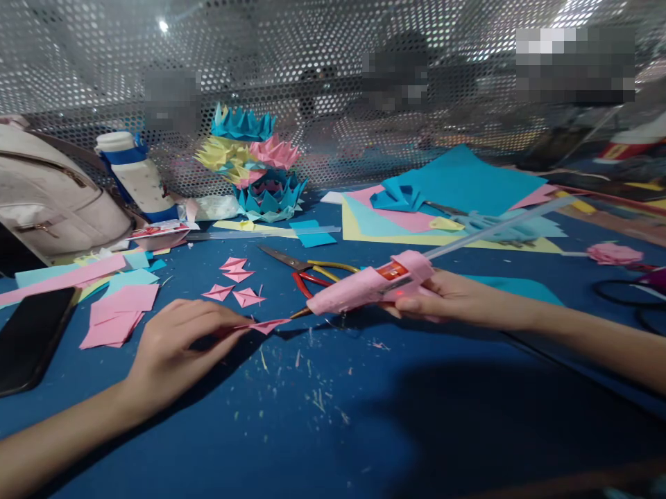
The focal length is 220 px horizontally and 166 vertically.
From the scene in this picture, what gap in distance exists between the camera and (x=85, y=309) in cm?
20.6

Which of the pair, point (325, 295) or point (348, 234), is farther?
point (348, 234)

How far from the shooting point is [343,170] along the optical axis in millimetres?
639

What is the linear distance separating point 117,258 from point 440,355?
461 millimetres

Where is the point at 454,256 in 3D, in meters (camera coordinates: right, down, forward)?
(0.166, 0.012, 0.400)

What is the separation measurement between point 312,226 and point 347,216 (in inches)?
3.17

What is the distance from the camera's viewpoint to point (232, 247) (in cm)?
35.5

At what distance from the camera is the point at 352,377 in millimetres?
228

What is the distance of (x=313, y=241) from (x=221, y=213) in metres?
0.212

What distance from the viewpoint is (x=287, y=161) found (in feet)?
1.284

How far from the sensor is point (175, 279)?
0.274 metres

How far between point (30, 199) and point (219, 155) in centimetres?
30.3

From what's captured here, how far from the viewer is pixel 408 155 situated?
0.746 meters

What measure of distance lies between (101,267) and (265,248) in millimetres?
278

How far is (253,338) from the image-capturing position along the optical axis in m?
0.233

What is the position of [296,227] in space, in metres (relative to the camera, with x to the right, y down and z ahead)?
(-0.069, -0.058, 0.425)

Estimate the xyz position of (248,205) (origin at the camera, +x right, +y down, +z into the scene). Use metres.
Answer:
(-0.161, -0.116, 0.400)

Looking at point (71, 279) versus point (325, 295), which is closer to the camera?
point (325, 295)

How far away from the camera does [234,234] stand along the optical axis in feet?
1.257

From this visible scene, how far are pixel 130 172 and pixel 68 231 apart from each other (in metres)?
0.173
